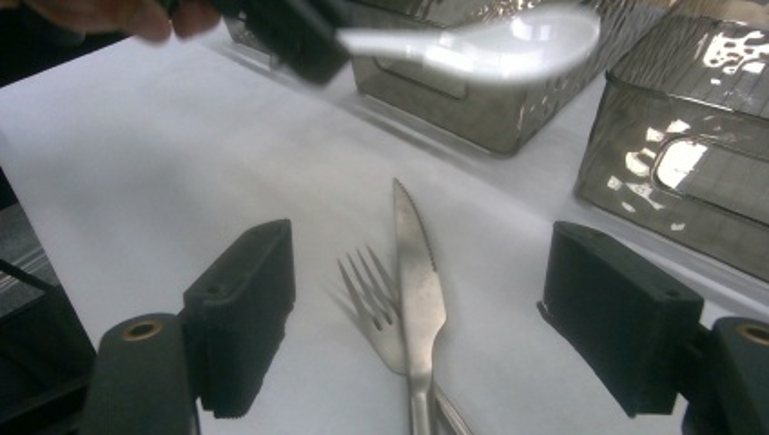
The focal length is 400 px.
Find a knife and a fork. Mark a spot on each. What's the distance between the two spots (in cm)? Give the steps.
Knife: at (423, 309), depth ≈ 18.1 cm
Fork: at (378, 307), depth ≈ 19.8 cm
Difference across the image ≈ 2.1 cm
Depth difference = 19.8 − 18.1 = 1.7 cm
Total distance = √(difference across the image² + depth difference²) = √(2.1² + 1.7²) = 2.7 cm
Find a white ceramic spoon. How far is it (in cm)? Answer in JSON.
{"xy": [521, 49], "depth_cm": 15.3}
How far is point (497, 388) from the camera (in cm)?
16.8
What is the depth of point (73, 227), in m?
0.26
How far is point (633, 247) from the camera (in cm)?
20.4
